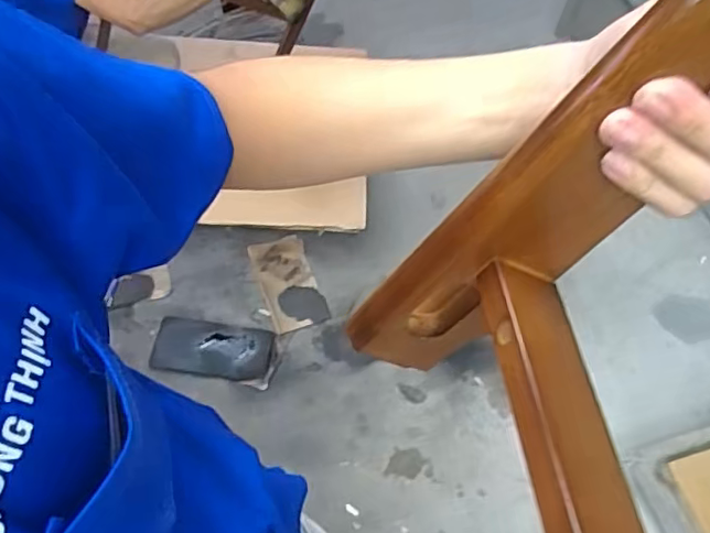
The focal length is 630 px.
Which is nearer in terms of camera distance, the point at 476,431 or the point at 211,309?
the point at 476,431

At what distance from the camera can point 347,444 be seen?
1.582 m

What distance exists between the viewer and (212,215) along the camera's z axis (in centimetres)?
176.6

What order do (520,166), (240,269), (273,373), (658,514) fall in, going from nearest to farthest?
(520,166)
(658,514)
(273,373)
(240,269)

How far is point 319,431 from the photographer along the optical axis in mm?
1605

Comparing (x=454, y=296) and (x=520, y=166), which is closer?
(x=520, y=166)

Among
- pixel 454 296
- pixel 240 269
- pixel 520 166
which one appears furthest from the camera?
pixel 240 269

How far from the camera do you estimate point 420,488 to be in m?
1.518

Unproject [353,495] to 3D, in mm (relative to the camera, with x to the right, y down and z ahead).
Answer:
(-4, 550, 1505)

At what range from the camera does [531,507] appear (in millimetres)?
1457

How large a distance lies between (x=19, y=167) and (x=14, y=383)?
0.082m

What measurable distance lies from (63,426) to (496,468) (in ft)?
4.714

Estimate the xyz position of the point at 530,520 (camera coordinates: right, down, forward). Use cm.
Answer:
(40.7, 58.8, 144.8)

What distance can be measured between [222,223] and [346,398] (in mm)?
607

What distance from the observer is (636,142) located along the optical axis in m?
0.268

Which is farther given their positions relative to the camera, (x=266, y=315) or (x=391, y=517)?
(x=266, y=315)

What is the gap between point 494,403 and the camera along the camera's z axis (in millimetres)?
1624

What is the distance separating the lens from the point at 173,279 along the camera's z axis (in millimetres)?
1797

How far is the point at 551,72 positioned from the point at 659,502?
1424 millimetres

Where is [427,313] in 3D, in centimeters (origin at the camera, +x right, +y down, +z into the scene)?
(4.7, 3.0, 40.6)

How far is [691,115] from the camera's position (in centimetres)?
25.3

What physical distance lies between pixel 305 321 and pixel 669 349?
104.2 cm

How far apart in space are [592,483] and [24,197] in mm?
266
